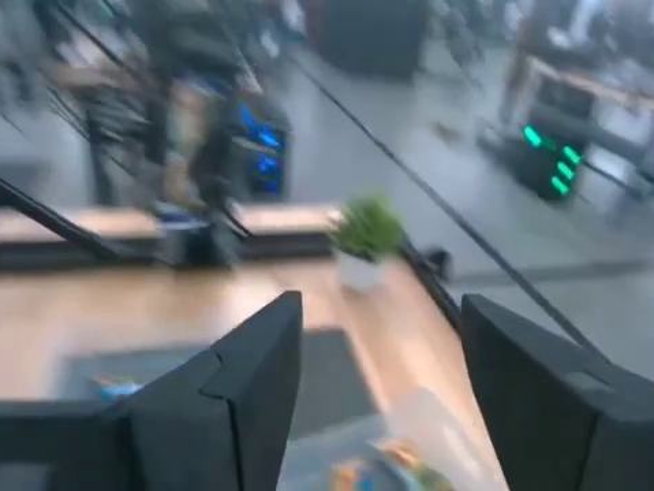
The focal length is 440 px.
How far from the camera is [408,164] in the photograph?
12.570 ft

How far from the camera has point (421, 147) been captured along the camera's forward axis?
14.105 ft

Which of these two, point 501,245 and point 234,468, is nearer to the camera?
point 234,468

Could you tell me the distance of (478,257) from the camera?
257.4 cm

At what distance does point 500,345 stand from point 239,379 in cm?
4.9

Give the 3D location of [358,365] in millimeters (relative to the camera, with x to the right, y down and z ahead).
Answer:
(42, 158, 583)

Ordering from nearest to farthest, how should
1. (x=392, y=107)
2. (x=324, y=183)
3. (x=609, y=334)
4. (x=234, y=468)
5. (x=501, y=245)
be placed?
(x=234, y=468) < (x=609, y=334) < (x=501, y=245) < (x=324, y=183) < (x=392, y=107)

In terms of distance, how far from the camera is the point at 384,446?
46.7cm

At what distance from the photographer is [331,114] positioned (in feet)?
15.958

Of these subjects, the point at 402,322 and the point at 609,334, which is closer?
the point at 402,322

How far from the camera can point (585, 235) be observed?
118.47 inches

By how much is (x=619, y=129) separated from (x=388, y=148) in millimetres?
1867

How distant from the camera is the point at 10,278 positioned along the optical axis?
0.665m

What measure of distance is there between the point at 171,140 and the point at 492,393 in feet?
1.216

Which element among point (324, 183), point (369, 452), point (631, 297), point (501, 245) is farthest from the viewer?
point (324, 183)

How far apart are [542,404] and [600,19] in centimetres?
450.6

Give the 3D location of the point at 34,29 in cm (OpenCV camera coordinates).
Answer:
(-109.4, -80.9, 167.2)

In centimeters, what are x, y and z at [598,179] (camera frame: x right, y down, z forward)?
(233.6, -56.3, 370.7)

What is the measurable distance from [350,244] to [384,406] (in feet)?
0.809

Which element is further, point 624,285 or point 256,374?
point 624,285

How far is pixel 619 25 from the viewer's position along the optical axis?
3.438 metres

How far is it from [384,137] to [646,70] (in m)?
2.217

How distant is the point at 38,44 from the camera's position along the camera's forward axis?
169.7 centimetres
